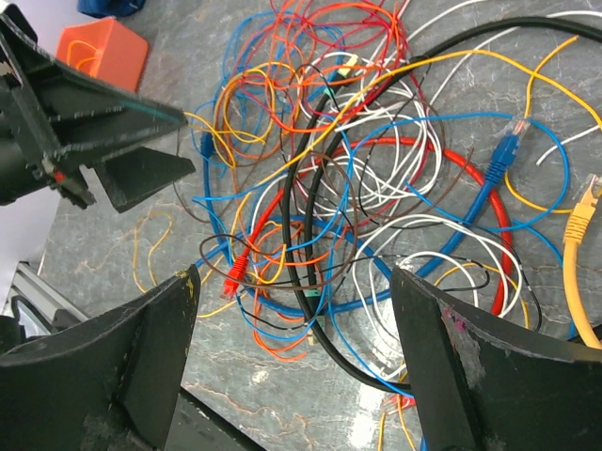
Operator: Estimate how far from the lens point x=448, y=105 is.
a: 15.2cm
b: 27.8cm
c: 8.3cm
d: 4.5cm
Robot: b
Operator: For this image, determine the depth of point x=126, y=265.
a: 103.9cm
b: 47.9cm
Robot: b
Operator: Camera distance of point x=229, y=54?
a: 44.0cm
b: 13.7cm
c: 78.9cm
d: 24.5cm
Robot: a
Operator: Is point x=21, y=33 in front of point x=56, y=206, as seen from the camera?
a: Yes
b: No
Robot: a
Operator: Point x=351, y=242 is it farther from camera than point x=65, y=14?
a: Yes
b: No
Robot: b
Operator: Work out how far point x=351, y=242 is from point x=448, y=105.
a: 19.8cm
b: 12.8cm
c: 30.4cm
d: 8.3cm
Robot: b
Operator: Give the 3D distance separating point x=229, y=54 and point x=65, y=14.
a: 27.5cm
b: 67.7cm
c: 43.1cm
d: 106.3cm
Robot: c
